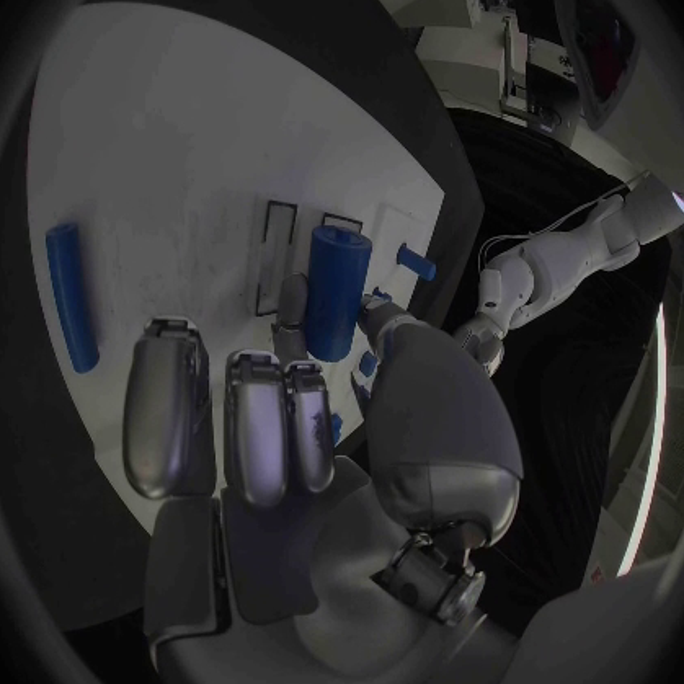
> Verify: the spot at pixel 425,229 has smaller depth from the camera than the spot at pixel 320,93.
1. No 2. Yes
1
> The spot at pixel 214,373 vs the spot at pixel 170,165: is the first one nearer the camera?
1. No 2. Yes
1
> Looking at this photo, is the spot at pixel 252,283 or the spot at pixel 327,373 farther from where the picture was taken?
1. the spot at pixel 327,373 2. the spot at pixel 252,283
1
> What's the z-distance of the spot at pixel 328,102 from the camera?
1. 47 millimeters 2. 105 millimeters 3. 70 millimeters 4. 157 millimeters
2
